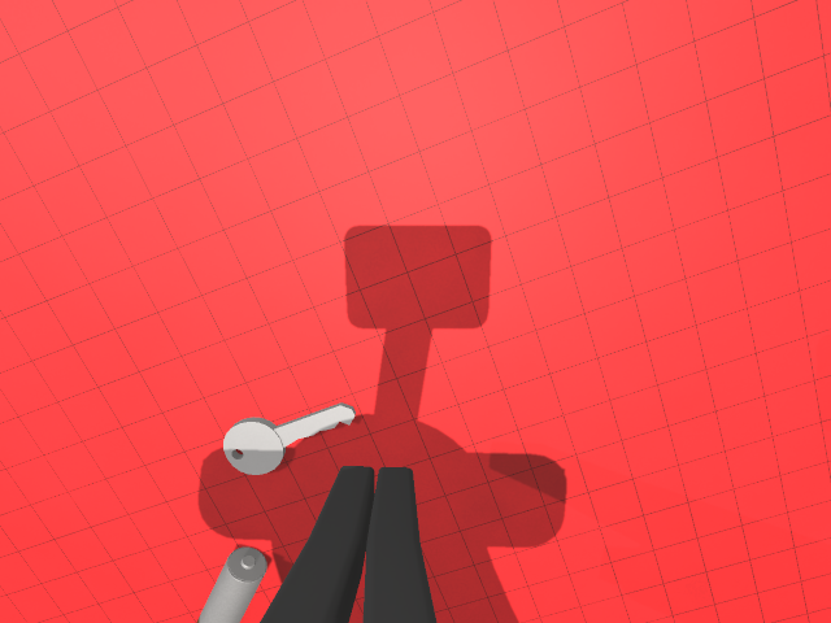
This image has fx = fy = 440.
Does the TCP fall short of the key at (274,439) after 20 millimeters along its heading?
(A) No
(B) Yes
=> (B)
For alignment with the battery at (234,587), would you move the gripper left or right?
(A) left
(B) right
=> (A)
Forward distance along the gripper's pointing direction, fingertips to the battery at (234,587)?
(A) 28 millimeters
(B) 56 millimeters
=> (A)
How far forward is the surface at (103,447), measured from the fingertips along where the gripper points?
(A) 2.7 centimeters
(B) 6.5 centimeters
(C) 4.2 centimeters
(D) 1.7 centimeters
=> (C)
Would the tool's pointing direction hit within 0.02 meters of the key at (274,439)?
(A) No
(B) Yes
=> (A)
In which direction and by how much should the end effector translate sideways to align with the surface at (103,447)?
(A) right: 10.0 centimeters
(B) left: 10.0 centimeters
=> (B)
